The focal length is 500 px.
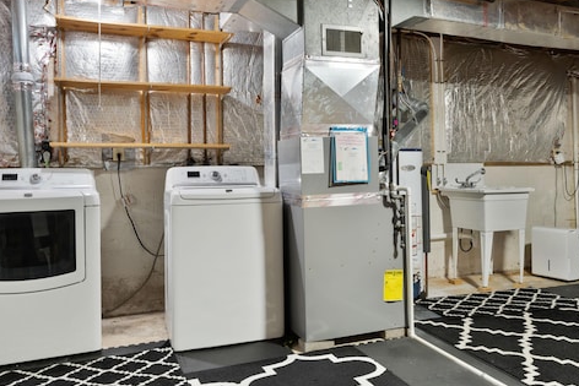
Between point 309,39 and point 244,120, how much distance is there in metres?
1.21

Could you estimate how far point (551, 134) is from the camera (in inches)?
203

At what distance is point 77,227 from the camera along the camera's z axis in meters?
3.06

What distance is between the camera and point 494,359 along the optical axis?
107 inches

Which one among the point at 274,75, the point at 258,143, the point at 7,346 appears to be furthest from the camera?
the point at 258,143

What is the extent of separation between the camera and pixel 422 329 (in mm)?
3321

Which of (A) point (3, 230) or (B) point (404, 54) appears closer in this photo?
(A) point (3, 230)

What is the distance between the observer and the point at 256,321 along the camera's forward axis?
317 cm

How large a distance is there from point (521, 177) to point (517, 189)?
968 millimetres

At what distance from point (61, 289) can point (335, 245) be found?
159 cm

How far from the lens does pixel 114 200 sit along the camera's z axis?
383 cm

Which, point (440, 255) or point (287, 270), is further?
point (440, 255)

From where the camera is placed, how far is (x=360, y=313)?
312cm

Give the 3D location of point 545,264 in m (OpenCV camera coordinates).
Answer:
(2.43, 0.68, 4.61)

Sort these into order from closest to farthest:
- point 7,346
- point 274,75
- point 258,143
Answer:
point 7,346, point 274,75, point 258,143

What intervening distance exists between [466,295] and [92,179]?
119 inches

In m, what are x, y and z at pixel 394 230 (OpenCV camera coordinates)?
(0.68, 0.25, 3.22)

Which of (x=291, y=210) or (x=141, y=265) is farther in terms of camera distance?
(x=141, y=265)

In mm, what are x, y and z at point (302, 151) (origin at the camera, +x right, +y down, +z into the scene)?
(79, -251, 3002)

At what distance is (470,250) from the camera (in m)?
4.81

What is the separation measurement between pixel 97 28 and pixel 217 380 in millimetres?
2558

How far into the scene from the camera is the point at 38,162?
11.7 ft

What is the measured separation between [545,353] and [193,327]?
80.6 inches
